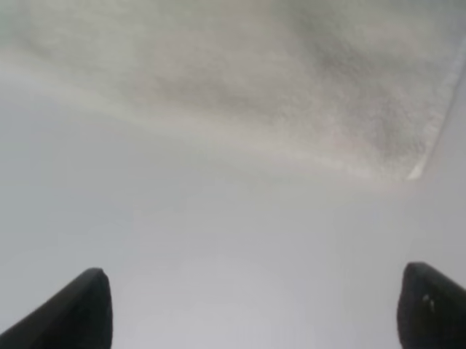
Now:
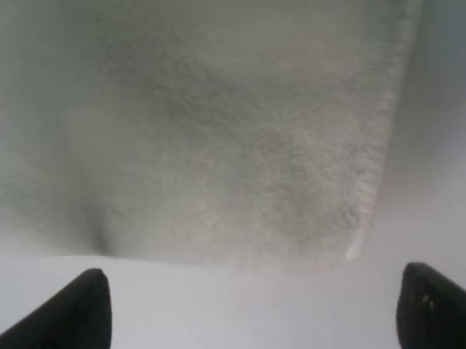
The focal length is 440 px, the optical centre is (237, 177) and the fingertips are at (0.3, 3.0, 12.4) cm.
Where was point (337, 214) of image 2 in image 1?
[411, 143]
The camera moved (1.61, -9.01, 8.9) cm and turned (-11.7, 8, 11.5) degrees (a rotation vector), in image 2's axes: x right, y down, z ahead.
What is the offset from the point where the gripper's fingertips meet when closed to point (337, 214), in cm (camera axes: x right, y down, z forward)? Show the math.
Same point in image 1: (411, 143)
Lens distortion: small
With the camera's turn undone = (411, 143) rotated by (11.7, -8, -11.5) degrees = (330, 25)
Disparity in y = 25 - 214 = -189 px
Pixels from centre = 25 - 177 = -152 px
Depth = (focal length × move down - pixels from centre × move ahead) / disparity = (440 × (-9.01) - (-152) × 8.9) / (-189) = (-3964.4 - (-1352.8)) / (-189) = -2611.6 / (-189) = 13.8 cm
Right of the camera = (x - centre x) × depth / focal length = (337 - 237) × 13.8 / 440 = 3.1 cm
Down from the camera = (y - centre y) × depth / focal length = (214 - 177) × 13.8 / 440 = 1.2 cm
From the fingertips = (right, down, depth) - fingertips = (3.1, 1.2, 13.8) - (0.3, 3.0, 12.4) = (2.8, -1.8, 1.4) cm
Would the fingertips close on that exact spot? no
